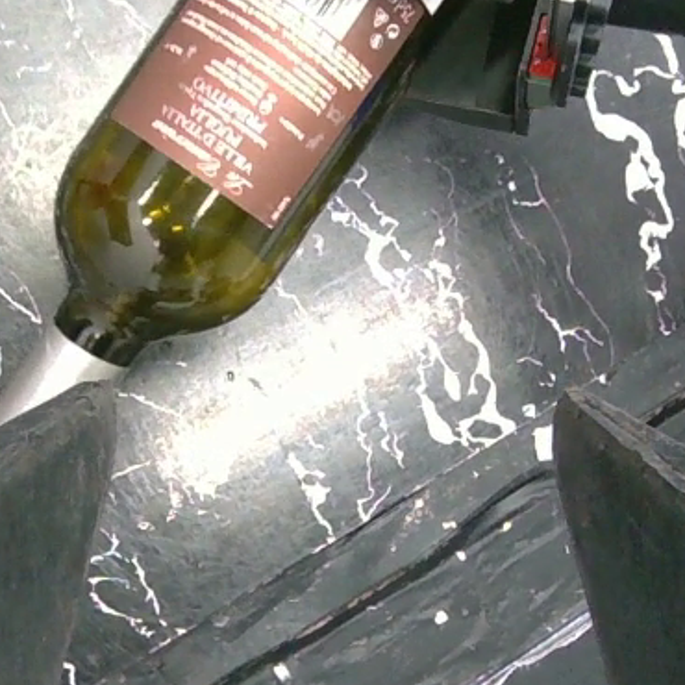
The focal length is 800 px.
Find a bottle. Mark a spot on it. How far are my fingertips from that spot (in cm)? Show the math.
Where the fingertips would meet: at (329, 405), depth: about 14.9 cm
Bottle: at (217, 152), depth: about 21.6 cm
Forward = object depth - fingertip depth = 21.6 - 14.9 = 6.7 cm
Right of the fingertips: about -3.1 cm
Down from the fingertips: about -6.0 cm
Straight-line distance = sqrt(forward^2 + right^2 + down^2) = sqrt(6.7^2 + (-3.1)^2 + (-6.0)^2) = 9.5 cm
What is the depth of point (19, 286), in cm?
31.4
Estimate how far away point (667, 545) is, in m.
0.10
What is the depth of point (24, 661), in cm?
10.7
